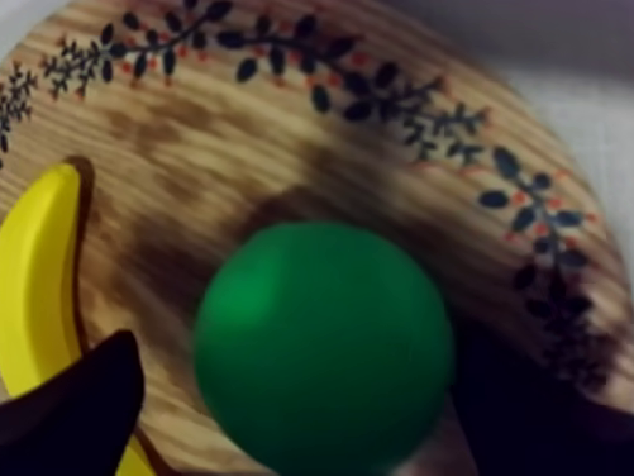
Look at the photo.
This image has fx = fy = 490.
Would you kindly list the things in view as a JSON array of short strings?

["green ball", "yellow banana-shaped object", "round wood-look plate with a leaf border", "pale cloth-like surface", "dark gripper fingers"]

Checking: how far is the spot at column 44, row 133 from my camera right now in mm?

156 millimeters.

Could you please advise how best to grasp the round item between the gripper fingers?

Please center the fingers on opposite sides of its widest part and close them gently so it doesn't roll or slip away.

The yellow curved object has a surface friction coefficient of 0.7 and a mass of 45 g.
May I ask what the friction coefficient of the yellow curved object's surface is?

The friction coefficient of its surface is 0.7.

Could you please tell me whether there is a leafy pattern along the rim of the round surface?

Yes, a pattern of dark leaves and small red berries runs along the rim.

